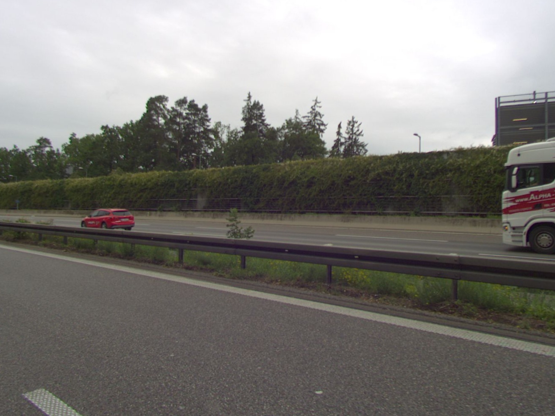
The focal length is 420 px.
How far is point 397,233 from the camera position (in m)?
26.0

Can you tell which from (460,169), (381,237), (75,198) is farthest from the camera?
(75,198)

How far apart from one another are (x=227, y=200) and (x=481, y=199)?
21695mm

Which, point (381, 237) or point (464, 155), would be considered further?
point (464, 155)

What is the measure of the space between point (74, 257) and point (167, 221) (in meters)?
29.9

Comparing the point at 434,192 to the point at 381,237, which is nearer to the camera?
the point at 381,237

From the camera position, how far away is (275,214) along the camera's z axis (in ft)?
115

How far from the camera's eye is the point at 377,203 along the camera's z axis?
29.3m

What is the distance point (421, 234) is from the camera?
2453 cm

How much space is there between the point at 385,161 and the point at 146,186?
27975 mm

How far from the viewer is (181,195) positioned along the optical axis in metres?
43.4

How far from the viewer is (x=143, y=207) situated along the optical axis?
156 feet

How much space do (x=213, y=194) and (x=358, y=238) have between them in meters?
20.3

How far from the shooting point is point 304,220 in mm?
30824

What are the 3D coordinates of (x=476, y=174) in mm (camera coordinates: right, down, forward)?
(11649, -1897, 24912)

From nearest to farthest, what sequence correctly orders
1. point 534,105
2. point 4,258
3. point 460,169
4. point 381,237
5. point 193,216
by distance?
point 4,258
point 381,237
point 460,169
point 193,216
point 534,105

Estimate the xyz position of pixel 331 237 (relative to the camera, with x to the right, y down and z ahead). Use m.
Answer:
(3.03, 1.57, 23.86)

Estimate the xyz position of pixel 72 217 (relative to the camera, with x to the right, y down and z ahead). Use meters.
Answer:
(-26.35, 1.20, 54.00)

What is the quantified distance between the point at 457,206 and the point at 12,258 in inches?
910

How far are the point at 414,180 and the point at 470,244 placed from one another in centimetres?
897

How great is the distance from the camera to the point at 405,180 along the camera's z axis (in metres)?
27.7

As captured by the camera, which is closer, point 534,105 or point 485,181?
point 485,181

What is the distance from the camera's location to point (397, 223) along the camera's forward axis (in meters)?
26.2
